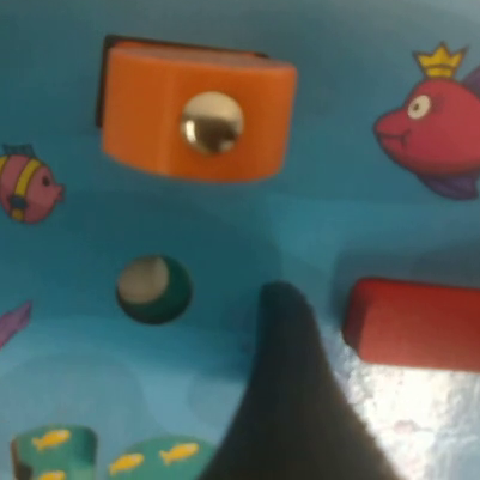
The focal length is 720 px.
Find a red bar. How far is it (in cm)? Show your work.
Pixel: (419, 324)
Edge pixels: (442, 369), (450, 287)
Apparent size = √((450 − 442)² + (369 − 287)²) = 82 px
Physical size ≈ 1.3 cm
Depth = focal length × physical size / apparent size = 720 × 1.3 / 82 = 11.4 cm
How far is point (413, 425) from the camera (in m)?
0.131
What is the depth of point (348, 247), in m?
0.120
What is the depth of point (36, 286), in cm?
12.1
